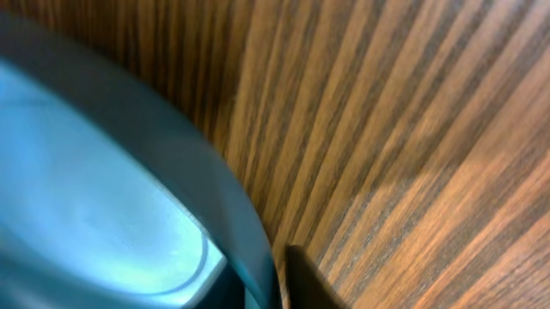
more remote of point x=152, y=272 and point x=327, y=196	Point x=152, y=272
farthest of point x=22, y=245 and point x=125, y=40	Point x=22, y=245
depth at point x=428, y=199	10 cm
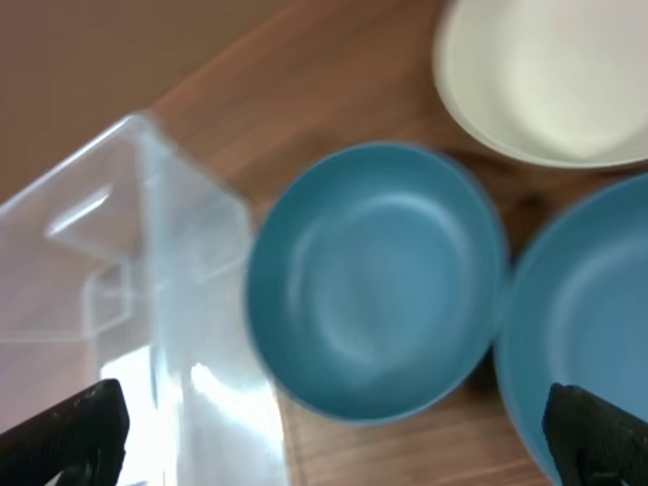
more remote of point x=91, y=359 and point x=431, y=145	Point x=91, y=359
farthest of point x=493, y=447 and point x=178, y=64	Point x=178, y=64
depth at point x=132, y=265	50 cm
